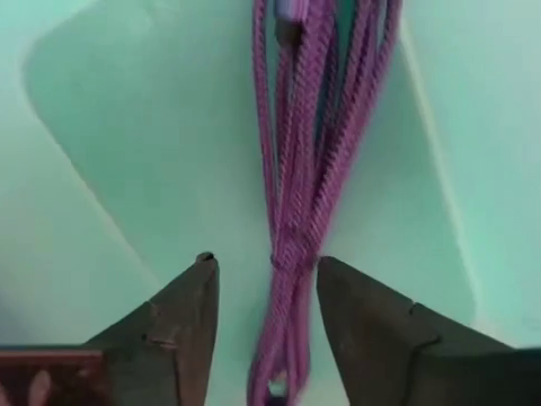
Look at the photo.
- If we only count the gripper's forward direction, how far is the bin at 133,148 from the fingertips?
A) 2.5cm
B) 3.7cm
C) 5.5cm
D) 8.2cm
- A)
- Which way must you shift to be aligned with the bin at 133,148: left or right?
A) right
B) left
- B)
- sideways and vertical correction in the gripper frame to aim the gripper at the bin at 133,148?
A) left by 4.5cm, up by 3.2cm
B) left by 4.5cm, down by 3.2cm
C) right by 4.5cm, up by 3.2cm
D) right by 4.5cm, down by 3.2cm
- A)
